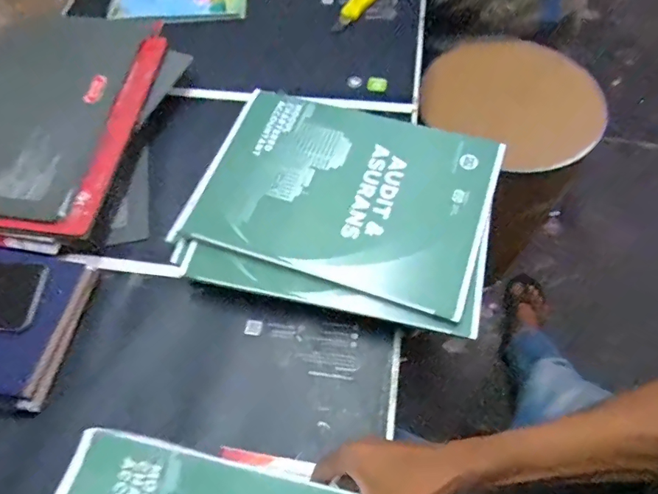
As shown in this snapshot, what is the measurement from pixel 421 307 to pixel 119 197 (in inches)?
16.01

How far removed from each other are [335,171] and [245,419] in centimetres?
28.7

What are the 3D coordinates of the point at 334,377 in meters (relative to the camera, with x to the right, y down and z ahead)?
(0.005, 0.139, 0.485)

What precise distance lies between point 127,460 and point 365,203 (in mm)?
327

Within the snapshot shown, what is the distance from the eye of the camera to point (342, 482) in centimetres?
38.5

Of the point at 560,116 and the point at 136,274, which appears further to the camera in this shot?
the point at 560,116

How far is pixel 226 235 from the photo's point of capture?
19.51 inches

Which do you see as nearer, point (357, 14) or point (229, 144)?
point (229, 144)

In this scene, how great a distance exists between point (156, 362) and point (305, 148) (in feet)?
0.95

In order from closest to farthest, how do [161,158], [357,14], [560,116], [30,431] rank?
[30,431], [161,158], [357,14], [560,116]

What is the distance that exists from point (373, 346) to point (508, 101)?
0.98 metres

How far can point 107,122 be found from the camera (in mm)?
593

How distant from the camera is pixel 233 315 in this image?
20.27 inches

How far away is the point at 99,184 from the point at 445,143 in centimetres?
41.7

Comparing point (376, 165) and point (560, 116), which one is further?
point (560, 116)

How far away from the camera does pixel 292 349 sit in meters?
0.50

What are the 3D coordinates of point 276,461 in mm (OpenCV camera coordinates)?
(-50, 206, 440)

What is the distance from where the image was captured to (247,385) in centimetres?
48.9

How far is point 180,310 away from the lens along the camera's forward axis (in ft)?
1.70

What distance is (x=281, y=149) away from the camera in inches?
21.25

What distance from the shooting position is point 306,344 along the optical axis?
0.50m

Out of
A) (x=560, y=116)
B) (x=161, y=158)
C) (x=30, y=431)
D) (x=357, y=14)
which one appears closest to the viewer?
(x=30, y=431)

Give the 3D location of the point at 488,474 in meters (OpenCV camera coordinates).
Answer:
(0.118, 0.167, 0.336)
